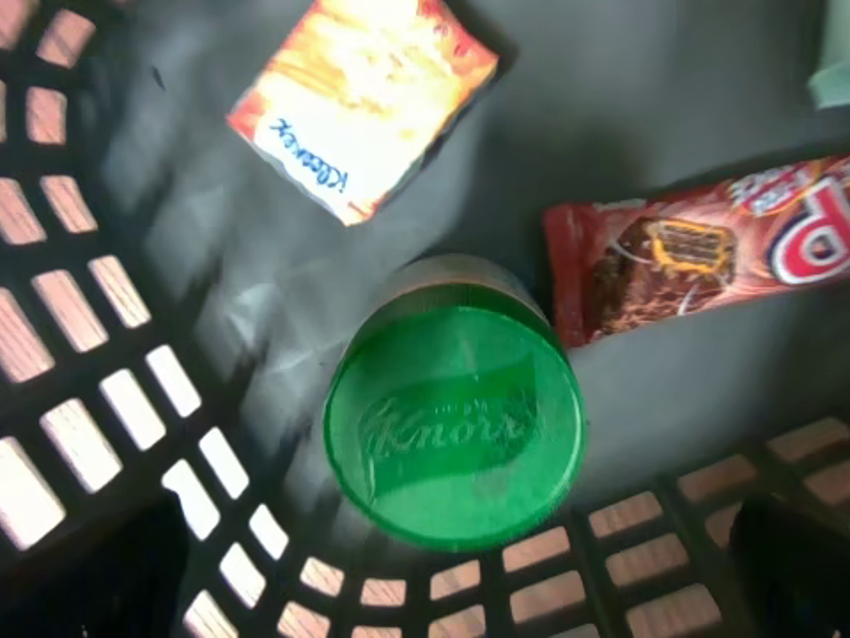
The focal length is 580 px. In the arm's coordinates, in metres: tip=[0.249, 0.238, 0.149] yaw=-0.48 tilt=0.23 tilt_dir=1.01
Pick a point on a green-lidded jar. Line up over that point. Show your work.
Green-lidded jar: at (454, 426)
Spot straight below the gripper: (446, 415)
Error right in the picture ~ 0.001 m
Error up in the picture ~ -0.003 m
Picture right, in the arm's axes = (cos(yaw), sin(yaw)) = (cos(-0.48), sin(-0.48)) = (0.887, -0.462)
Picture up, in the arm's axes = (-sin(yaw), cos(yaw)) = (0.462, 0.887)
Move = error right * picture right + error up * picture up = 0.001 * (0.887, -0.462) + (-0.003) * (0.462, 0.887) = (0.000, -0.003) m
Target = tip + move = (0.249, 0.238) + (0.000, -0.003) = (0.249, 0.235) m
Distance to move = sqrt(0.000**2 + (-0.003)**2) = 0.003 m
Lined up already (within 0.02 m)? 0.003 < 0.02, so yes
